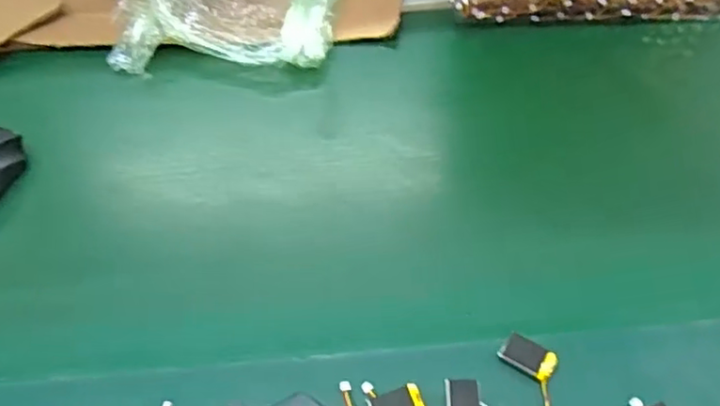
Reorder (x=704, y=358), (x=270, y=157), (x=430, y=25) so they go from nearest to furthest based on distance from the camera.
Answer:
(x=704, y=358) → (x=270, y=157) → (x=430, y=25)

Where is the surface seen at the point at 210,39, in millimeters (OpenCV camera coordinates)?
(-151, -165, 629)

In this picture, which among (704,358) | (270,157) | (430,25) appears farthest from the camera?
(430,25)

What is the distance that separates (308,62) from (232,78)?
0.085 meters

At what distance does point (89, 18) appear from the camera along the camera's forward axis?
696 millimetres

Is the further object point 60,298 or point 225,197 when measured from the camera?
point 60,298

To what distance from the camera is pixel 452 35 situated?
2.160ft

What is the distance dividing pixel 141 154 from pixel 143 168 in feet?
0.049

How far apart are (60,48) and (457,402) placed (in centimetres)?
56.3

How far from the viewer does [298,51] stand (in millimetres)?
610

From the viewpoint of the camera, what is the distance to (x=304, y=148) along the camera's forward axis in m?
0.546

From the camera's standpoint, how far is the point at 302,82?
0.629 meters

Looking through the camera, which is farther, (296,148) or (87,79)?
(87,79)

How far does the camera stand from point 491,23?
2.159 feet

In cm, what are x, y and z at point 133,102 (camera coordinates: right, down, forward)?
(-22.5, -10.0, 62.0)

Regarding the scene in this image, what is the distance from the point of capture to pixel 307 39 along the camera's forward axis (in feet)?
2.017

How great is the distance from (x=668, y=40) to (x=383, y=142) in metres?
0.313

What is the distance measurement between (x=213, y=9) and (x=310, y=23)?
118 mm

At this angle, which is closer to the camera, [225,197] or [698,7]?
[225,197]

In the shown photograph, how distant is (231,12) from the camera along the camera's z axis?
0.670 m

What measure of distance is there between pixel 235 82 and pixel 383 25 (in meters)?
0.162

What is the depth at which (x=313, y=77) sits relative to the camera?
0.629m

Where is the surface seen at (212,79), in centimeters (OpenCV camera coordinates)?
(-15.1, -12.7, 64.2)
